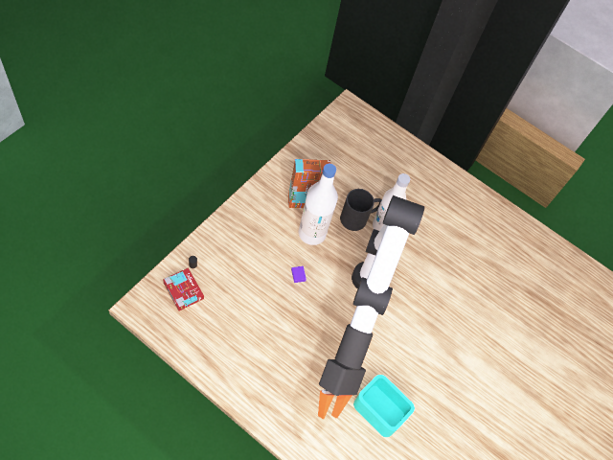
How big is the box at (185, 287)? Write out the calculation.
True size ~ 6.7 cm
Endpoints: (170, 295), (195, 282)
Apparent size = sqrt((195 - 170)**2 + (295 - 282)**2) = 28 px
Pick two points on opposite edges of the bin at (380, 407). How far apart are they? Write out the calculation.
True size ~ 10.2 cm
Endpoints: (367, 421), (398, 390)
Apparent size = sqrt((398 - 367)**2 + (421 - 390)**2) = 44 px
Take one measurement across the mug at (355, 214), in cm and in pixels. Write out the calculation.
True size ~ 11.3 cm
Endpoints: (349, 229), (367, 191)
Apparent size = sqrt((367 - 349)**2 + (229 - 191)**2) = 42 px
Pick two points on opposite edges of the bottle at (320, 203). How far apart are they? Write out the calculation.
True size ~ 7.3 cm
Endpoints: (305, 200), (334, 207)
Apparent size = sqrt((334 - 305)**2 + (207 - 200)**2) = 30 px
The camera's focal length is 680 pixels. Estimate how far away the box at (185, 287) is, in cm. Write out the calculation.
Distance = focal length * true size / apparent size = 680 * 6.7 / 28 = 162.7 cm
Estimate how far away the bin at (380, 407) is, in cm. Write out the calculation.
Distance = focal length * true size / apparent size = 680 * 10.2 / 44 = 157.6 cm
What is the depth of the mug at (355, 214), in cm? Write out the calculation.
Distance = focal length * true size / apparent size = 680 * 11.3 / 42 = 183.0 cm
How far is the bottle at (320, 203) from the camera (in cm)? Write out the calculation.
Distance = focal length * true size / apparent size = 680 * 7.3 / 30 = 165.5 cm
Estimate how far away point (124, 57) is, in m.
3.148
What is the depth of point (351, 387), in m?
1.352
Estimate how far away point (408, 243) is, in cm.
183.9
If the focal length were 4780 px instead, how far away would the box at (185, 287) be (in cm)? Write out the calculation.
Distance = focal length * true size / apparent size = 4780 * 6.7 / 28 = 1143.8 cm
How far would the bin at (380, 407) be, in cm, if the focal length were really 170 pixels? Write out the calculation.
Distance = focal length * true size / apparent size = 170 * 10.2 / 44 = 39.4 cm
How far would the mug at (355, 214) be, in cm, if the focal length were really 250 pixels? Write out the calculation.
Distance = focal length * true size / apparent size = 250 * 11.3 / 42 = 67.3 cm
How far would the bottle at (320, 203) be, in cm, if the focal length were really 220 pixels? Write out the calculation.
Distance = focal length * true size / apparent size = 220 * 7.3 / 30 = 53.5 cm
